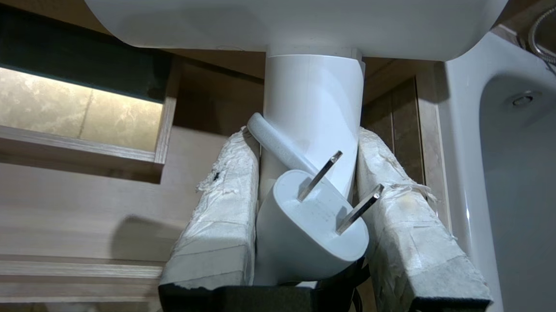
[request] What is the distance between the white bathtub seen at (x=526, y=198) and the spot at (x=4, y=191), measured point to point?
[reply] 140.3 cm
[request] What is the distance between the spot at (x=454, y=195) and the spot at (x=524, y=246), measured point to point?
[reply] 78.3 cm
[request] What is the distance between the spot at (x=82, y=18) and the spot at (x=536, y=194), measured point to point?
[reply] 131.7 cm
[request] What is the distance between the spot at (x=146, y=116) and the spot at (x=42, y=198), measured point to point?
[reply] 24.3 cm
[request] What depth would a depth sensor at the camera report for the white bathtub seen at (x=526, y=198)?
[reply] 103.9 cm
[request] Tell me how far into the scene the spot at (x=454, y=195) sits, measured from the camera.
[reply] 50.2 cm
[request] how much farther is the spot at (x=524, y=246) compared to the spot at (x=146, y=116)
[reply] 35.2 cm
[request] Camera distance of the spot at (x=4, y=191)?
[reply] 51.5 cm
